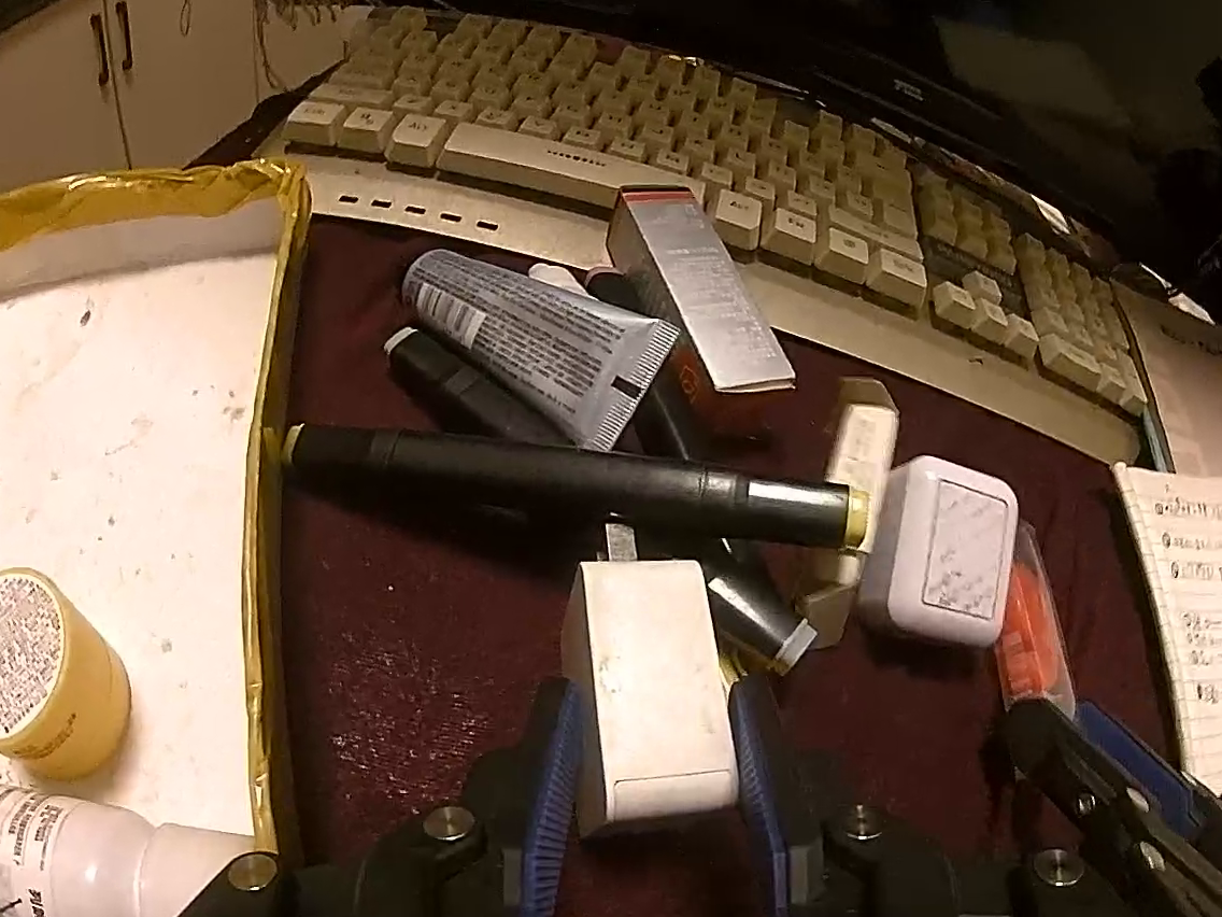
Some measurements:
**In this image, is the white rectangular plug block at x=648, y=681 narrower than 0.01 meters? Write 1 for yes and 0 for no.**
0

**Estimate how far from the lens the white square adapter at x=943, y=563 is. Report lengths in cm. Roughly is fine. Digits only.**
16

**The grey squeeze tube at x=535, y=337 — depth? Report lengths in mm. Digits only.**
167

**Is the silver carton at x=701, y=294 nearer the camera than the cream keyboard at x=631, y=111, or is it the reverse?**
silver carton

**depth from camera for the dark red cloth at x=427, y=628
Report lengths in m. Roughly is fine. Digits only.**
0.15

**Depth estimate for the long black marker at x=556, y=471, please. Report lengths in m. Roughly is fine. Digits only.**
0.15

